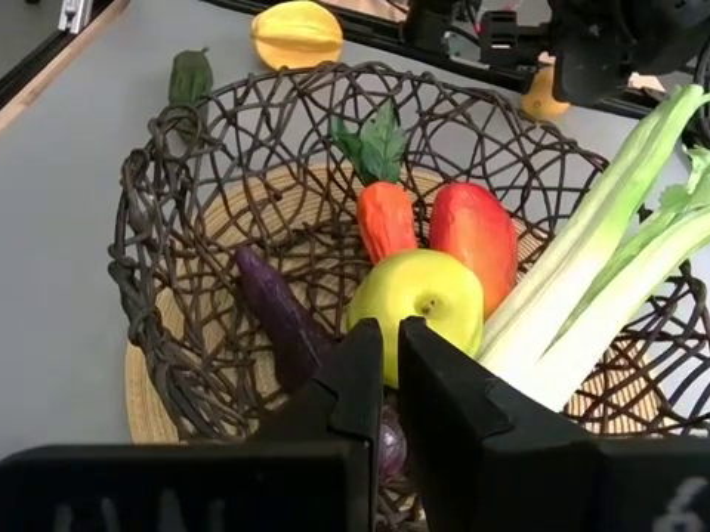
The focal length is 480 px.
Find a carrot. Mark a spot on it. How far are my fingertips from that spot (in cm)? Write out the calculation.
Where the fingertips would meet: pixel (398, 342), depth ≈ 10.9 cm
Carrot: pixel (385, 219), depth ≈ 32.8 cm
Ahead = object depth − fingertip depth = 32.8 − 10.9 = 21.9 cm
Right of the fingertips ≈ 1.2 cm
Down from the fingertips ≈ -4.7 cm
Straight-line distance = √(ahead² + right² + down²) = √(21.9² + 1.2² + (-4.7)²) = 22.4 cm
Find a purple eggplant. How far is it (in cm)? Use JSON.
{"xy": [275, 309], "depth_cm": 28.4}
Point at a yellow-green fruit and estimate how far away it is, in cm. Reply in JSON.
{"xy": [417, 302], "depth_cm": 24.1}
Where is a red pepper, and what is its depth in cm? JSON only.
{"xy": [477, 235], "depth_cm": 31.0}
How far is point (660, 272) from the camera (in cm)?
25.8
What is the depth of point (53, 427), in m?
0.245
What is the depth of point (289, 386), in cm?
27.1
